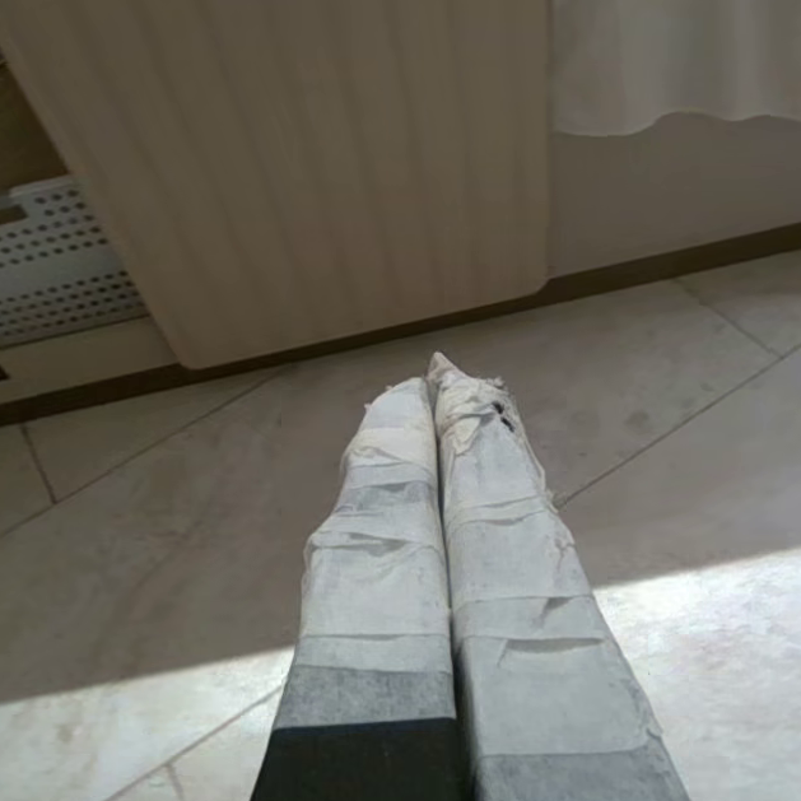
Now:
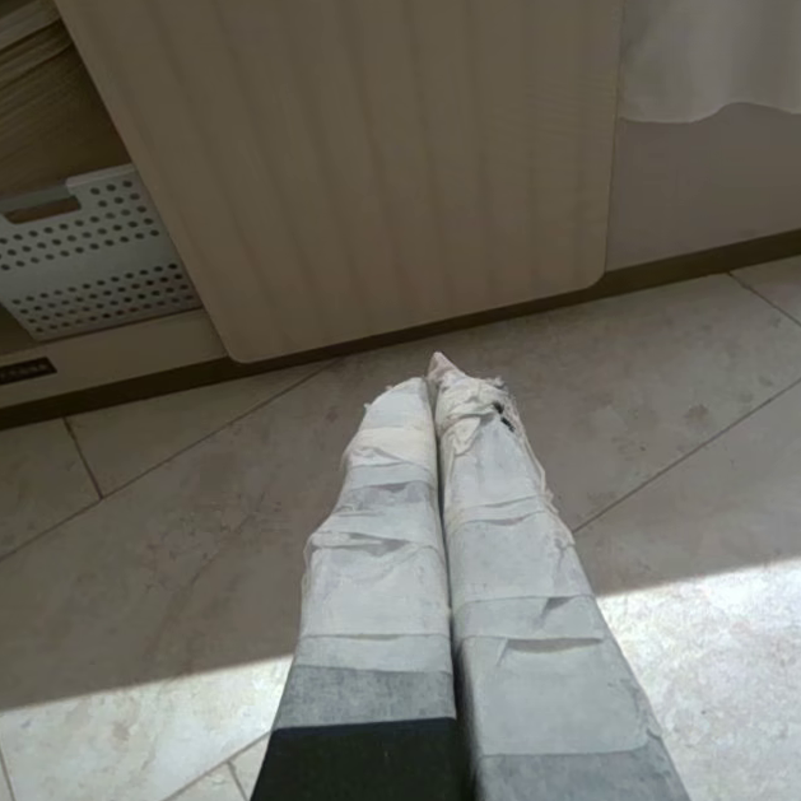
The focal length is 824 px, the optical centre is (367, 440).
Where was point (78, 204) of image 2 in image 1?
[24, 213]
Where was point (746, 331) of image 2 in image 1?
[690, 337]
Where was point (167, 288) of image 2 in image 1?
[119, 295]
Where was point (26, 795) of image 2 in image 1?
out of view
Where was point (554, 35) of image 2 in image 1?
[481, 47]
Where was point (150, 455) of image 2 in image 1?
[103, 460]
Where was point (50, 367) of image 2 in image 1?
[2, 373]
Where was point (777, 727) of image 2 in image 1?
[703, 730]
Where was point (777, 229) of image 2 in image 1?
[720, 236]
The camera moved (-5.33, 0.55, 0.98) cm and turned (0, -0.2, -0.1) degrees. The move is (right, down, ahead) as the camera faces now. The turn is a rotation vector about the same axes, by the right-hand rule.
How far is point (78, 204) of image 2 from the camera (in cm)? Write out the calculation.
Match in image 1: (24, 213)
Lens distortion: small
Without the rotation = (24, 213) rotated by (0, 0.2, 0.1) degrees = (28, 213)
Shift in x = 28 − 78 = -50 px
Pixels from centre = 28 − 367 = -339 px
Depth = (focal length × move right − pixels from centre × move ahead) ÷ shift = (824 × (-5.33) − (-339) × 0.98) ÷ (-50) = (-4391.92 − (-332.22)) ÷ (-50) = -4059.7 ÷ (-50) = 81.2 cm
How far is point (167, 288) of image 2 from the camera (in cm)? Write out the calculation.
Match in image 1: (119, 295)
Lens distortion: small
Without the rotation = (119, 295) rotated by (0, 0.2, 0.1) degrees = (122, 295)
Shift in x = 122 − 167 = -45 px
Pixels from centre = 122 − 367 = -245 px
Depth = (focal length × move right − pixels from centre × move ahead) ÷ shift = (824 × (-5.33) − (-245) × 0.98) ÷ (-45) = (-4391.92 − (-240.1)) ÷ (-45) = -4151.82 ÷ (-45) = 92.3 cm
